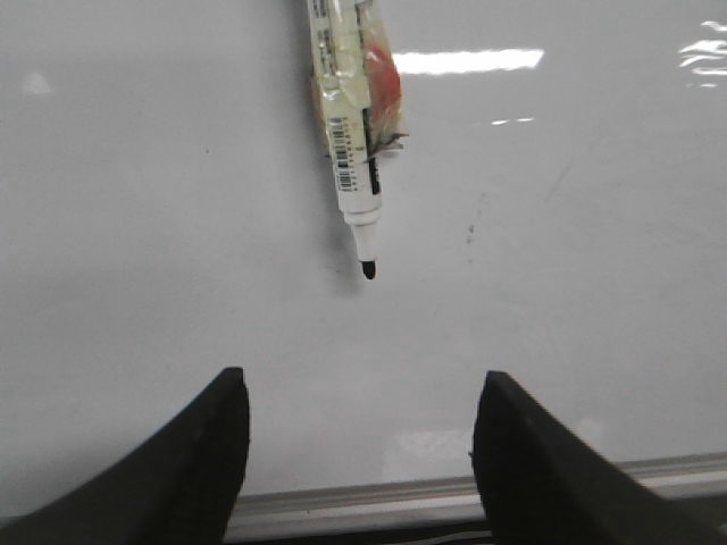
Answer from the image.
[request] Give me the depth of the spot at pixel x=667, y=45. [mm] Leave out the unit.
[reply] 201
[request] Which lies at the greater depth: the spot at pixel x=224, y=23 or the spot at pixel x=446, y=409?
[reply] spot at pixel x=446, y=409
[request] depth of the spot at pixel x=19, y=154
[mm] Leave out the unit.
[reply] 192
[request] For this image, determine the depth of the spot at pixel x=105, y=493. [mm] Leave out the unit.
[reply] 69
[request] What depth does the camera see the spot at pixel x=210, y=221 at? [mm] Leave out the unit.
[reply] 203
